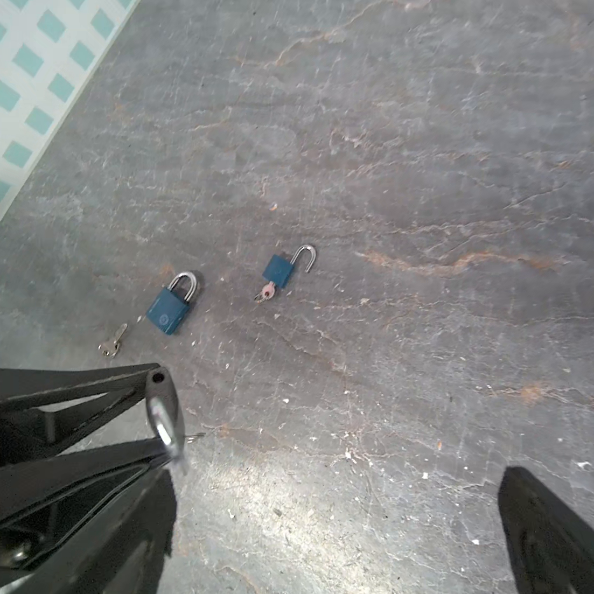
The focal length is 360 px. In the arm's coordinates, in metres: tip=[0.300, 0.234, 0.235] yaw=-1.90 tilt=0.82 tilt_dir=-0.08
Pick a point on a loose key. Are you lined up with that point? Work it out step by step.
Loose key: at (113, 340)
Spot straight below the gripper: (404, 440)
Error right in the image ≈ -0.315 m
Error up in the image ≈ 0.097 m
Image right, in the arm's axes = (cos(yaw), sin(yaw)) = (cos(-1.90), sin(-1.90)) = (-0.323, -0.946)
Image up, in the arm's axes = (-sin(yaw), cos(yaw)) = (0.946, -0.323)
Move = error right × image right + error up × image up = -0.315 × (-0.323, -0.946) + 0.097 × (0.946, -0.323) = (0.194, 0.267) m
Target = tip + move = (0.300, 0.234) + (0.194, 0.267) = (0.494, 0.501) m
Length of the move = √(0.194² + 0.267²) = 0.330 m
Lined up (within 0.02 m)? 0.330 ≥ 0.02, so no
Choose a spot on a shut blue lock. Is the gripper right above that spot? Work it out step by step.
Shut blue lock: at (170, 307)
Spot straight below the gripper: (404, 440)
Error right in the image ≈ -0.234 m
Error up in the image ≈ 0.122 m
Image right, in the arm's axes = (cos(yaw), sin(yaw)) = (cos(-1.90), sin(-1.90)) = (-0.323, -0.946)
Image up, in the arm's axes = (-sin(yaw), cos(yaw)) = (0.946, -0.323)
Move = error right × image right + error up × image up = -0.234 × (-0.323, -0.946) + 0.122 × (0.946, -0.323) = (0.191, 0.182) m
Target = tip + move = (0.300, 0.234) + (0.191, 0.182) = (0.491, 0.416) m
Length of the move = √(0.191² + 0.182²) = 0.264 m
Lined up (within 0.02 m)? 0.264 ≥ 0.02, so no
